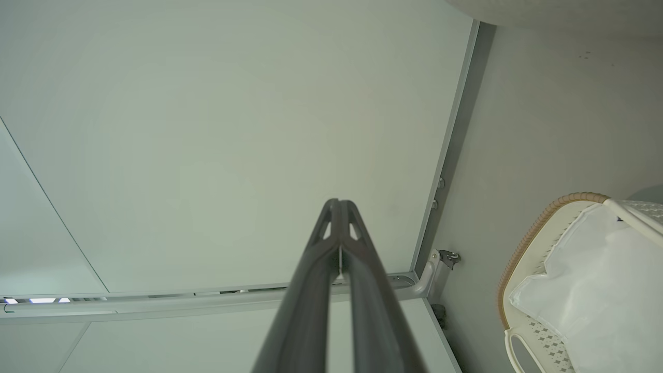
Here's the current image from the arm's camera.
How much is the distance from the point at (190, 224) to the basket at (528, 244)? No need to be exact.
Around 33 inches.
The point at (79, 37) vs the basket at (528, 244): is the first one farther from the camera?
Yes
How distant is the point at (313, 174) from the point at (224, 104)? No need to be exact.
About 12 inches.
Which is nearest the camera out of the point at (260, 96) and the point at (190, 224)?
The point at (260, 96) sits closer.
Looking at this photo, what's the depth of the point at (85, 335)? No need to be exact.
Depth: 29 inches.
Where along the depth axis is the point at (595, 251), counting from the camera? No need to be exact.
14 inches from the camera.
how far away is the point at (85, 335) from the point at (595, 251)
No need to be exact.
Around 50 inches, point to point.
